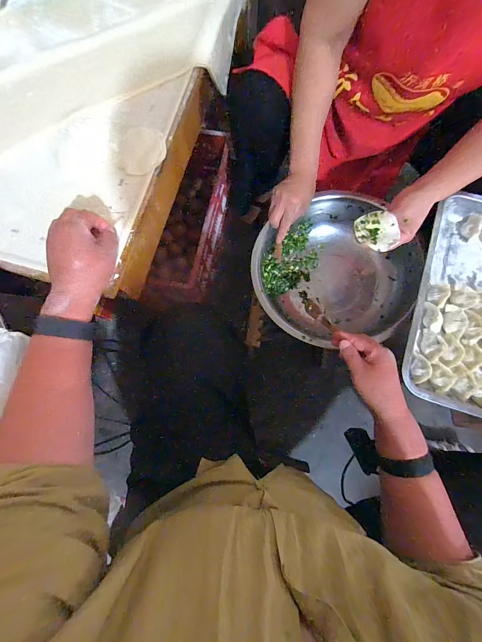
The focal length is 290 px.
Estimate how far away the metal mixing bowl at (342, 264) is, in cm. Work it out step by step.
Opposite edges: (250, 269), (423, 269)
Actual span ~ 38.2 cm
Span in the image = 423 - 250 = 173 px
Distance from the camera = focal length * actual span / span in the image = 290 * 38.2 / 173 = 64.0 cm
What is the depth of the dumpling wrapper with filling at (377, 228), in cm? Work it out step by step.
Opposite edges: (353, 231), (400, 231)
Actual span ~ 8.2 cm
Span in the image = 400 - 353 = 47 px
Distance from the camera = focal length * actual span / span in the image = 290 * 8.2 / 47 = 50.6 cm
